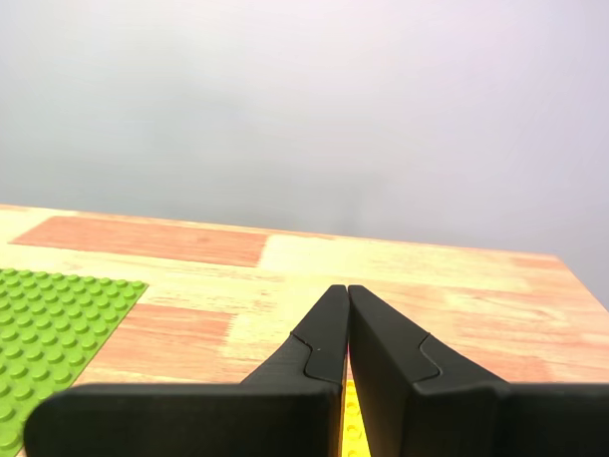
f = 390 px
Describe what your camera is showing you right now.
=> I see a wooden tabletop with light and reddish-brown sections, and a plain pale wall behind it. A green studded board lies on the left, and part of a yellow studded piece shows behind my dark gripper at the bottom.
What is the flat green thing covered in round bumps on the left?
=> A toy building-brick baseplate
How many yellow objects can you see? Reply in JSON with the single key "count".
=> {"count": 1}
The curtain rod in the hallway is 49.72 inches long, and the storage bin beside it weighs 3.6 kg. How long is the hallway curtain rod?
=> 49.72 inches
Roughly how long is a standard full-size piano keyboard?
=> About 1.2 metres
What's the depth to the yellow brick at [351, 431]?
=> 25.6 centimeters
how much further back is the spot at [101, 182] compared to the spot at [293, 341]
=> 99.1 centimeters
